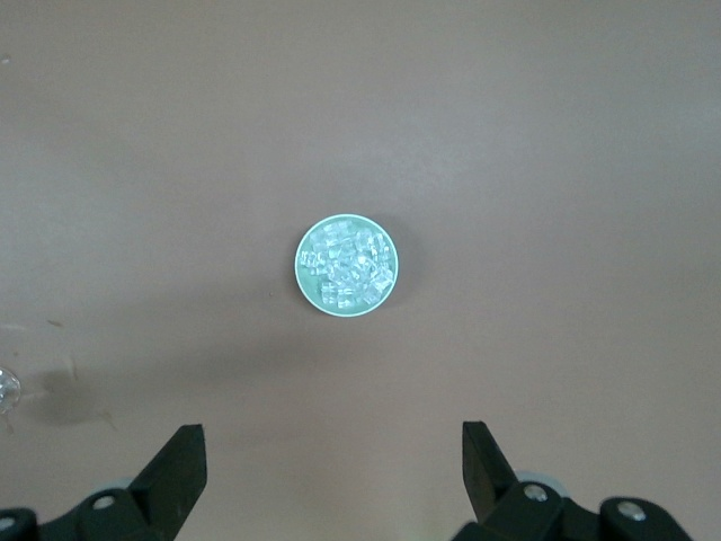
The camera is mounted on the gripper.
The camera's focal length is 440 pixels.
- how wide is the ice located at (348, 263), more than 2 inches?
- yes
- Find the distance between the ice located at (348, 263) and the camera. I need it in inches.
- approximately 23.0 inches
